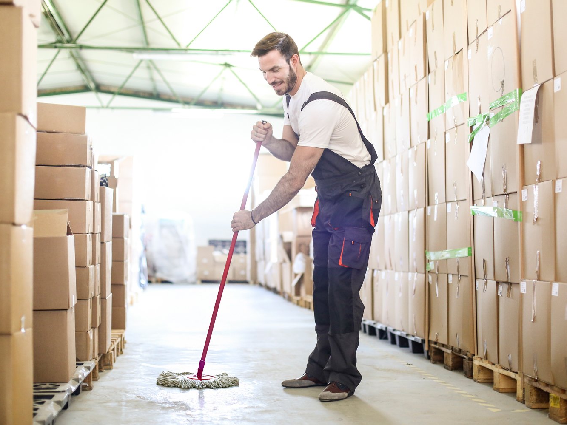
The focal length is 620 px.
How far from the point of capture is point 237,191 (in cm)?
1776

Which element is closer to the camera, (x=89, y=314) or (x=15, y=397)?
(x=15, y=397)

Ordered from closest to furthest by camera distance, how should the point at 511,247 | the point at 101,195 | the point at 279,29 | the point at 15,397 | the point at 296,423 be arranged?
1. the point at 15,397
2. the point at 296,423
3. the point at 511,247
4. the point at 101,195
5. the point at 279,29

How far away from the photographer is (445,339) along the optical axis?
4052mm

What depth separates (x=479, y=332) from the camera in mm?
3650

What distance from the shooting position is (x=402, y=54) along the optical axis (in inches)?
196

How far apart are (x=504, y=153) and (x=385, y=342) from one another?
8.22 ft

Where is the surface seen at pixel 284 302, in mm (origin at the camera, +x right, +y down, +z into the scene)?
(20, 1436, 9792)

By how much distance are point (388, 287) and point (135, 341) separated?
7.46 feet

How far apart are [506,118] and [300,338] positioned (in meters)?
3.03

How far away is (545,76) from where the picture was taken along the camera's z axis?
290 centimetres

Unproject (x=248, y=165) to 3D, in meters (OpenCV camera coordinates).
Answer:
(-1.01, -1.35, 17.79)

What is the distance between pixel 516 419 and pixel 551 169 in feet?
3.77

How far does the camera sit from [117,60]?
1472cm

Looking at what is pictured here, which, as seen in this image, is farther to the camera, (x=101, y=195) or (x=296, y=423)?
(x=101, y=195)

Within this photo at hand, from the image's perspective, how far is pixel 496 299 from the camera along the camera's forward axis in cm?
345

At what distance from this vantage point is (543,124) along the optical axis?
2.93 metres

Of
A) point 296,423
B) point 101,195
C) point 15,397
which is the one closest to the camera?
point 15,397

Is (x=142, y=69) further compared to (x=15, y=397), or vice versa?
(x=142, y=69)

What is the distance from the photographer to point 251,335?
19.2 ft

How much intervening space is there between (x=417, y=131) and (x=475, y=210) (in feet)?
3.73

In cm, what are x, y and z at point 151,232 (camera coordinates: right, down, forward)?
(-309, 47, 1433)

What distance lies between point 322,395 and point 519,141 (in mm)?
1608
